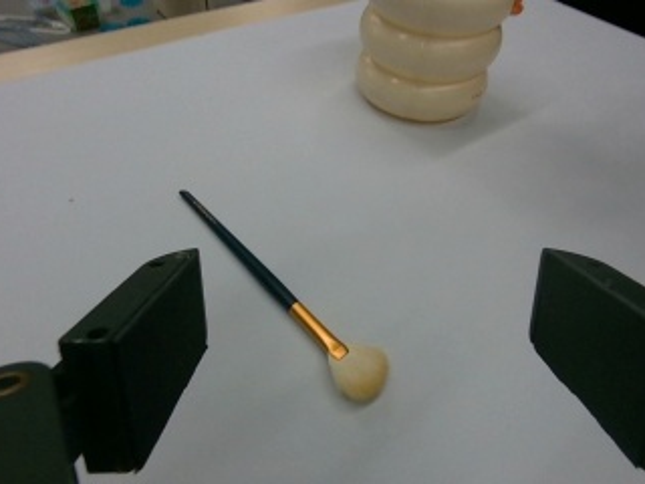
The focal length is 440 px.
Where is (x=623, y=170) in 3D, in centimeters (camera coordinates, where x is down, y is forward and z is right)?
(-5.4, 32.4, 22.9)

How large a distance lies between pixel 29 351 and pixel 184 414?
7.9 centimetres

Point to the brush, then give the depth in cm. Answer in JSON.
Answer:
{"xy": [291, 301], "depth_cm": 21.6}

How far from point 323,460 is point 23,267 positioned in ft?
0.599

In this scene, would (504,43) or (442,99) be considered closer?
(442,99)

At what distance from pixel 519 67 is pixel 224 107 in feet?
0.985

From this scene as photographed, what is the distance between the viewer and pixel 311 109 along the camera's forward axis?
35.5 cm

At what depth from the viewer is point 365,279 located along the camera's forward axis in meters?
0.238

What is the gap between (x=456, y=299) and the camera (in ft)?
0.761

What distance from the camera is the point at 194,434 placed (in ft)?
0.582

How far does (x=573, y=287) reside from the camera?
0.085 meters

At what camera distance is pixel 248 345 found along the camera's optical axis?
207 mm

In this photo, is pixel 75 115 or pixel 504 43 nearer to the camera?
pixel 75 115

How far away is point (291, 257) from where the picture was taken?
245mm

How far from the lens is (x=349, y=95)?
37.4 centimetres

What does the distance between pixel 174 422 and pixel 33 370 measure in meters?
0.132

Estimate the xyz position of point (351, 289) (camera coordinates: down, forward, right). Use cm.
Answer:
(2.5, 23.2, 1.6)

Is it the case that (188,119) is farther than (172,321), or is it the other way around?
(188,119)
